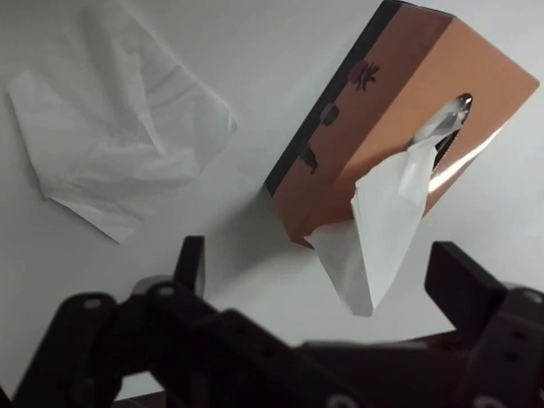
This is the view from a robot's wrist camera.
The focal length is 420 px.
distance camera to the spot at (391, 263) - 337 millimetres
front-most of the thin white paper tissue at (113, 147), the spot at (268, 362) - The spot at (268, 362)
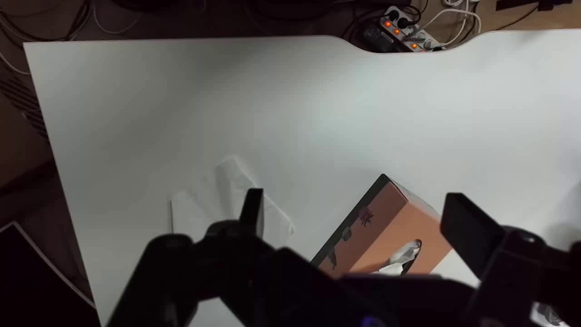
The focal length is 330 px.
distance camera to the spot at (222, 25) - 1154 millimetres
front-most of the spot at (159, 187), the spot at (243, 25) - The spot at (159, 187)
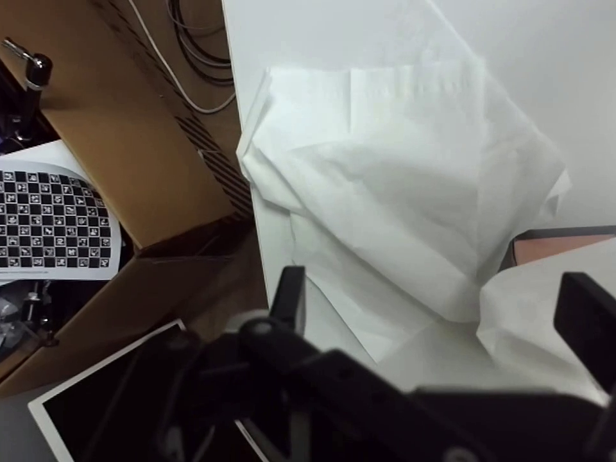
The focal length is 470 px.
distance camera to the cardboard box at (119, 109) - 957 millimetres
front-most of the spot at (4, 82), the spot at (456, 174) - The spot at (456, 174)
